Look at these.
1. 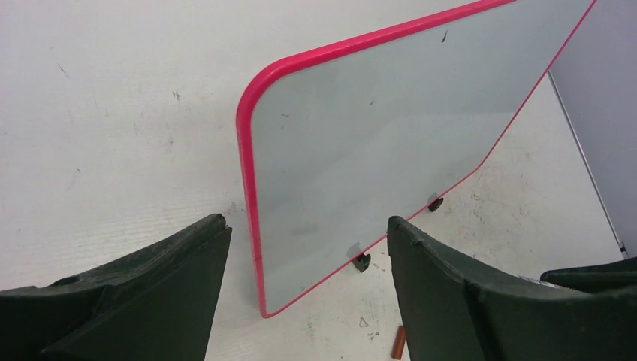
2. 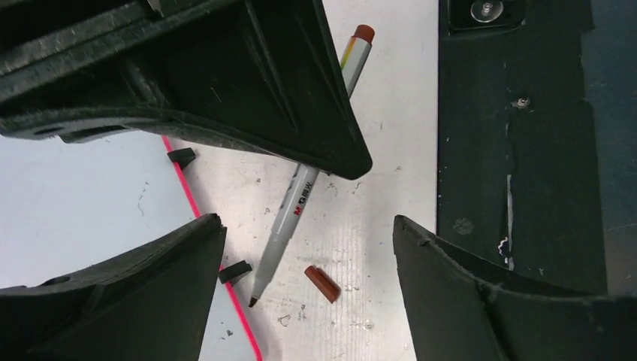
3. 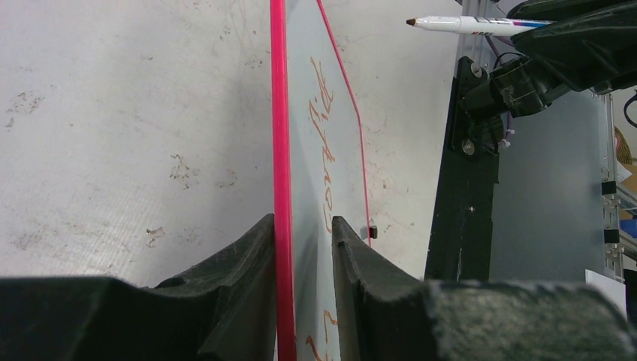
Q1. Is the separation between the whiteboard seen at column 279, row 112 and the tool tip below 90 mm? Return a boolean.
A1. True

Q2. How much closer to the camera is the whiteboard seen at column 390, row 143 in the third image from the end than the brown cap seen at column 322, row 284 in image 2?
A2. 71 mm

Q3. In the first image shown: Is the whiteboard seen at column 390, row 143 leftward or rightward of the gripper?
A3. Right

